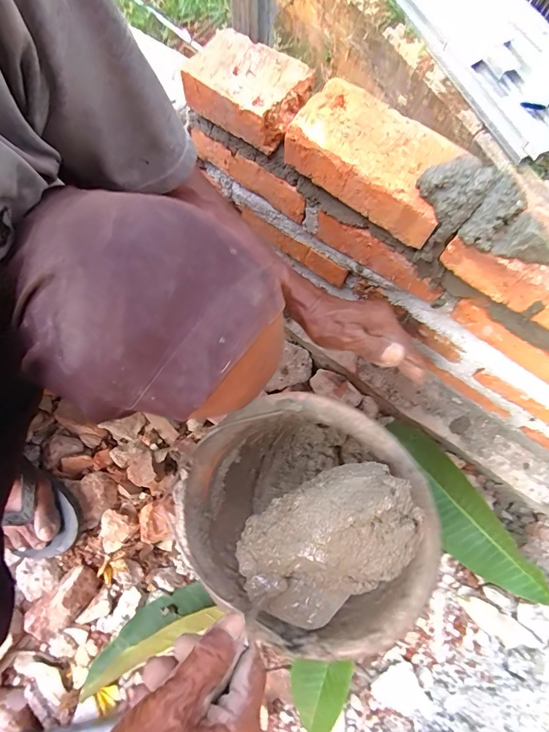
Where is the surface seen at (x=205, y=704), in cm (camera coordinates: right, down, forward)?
(-3.9, 19.4, 21.6)

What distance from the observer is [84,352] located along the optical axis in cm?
15.6

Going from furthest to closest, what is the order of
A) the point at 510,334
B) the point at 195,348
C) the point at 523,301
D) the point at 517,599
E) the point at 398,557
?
the point at 517,599
the point at 510,334
the point at 523,301
the point at 398,557
the point at 195,348

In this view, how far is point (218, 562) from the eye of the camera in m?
0.411

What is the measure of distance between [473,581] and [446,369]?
0.281 m

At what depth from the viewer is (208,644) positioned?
234 mm

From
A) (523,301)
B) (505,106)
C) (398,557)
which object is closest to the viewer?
(398,557)

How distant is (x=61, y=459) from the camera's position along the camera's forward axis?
0.540 metres

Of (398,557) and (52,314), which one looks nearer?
(52,314)

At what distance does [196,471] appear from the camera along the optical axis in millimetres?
404

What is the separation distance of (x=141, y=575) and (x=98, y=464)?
166mm

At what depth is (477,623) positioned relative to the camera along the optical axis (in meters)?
0.466

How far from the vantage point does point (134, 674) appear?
47.4 centimetres

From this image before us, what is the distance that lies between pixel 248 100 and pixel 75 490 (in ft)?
1.736

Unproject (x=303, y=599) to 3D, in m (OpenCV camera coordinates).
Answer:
(0.023, 0.183, 0.294)

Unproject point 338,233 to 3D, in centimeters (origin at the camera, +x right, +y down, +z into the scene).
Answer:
(6.8, -14.2, 40.2)

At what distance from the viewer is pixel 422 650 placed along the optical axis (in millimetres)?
462

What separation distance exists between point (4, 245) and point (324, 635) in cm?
42.2

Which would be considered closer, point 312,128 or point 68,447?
point 312,128

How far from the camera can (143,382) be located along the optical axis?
15.4 centimetres

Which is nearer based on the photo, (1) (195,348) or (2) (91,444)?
(1) (195,348)

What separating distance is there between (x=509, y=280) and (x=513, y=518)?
37.2 centimetres

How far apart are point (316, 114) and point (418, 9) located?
1686 mm
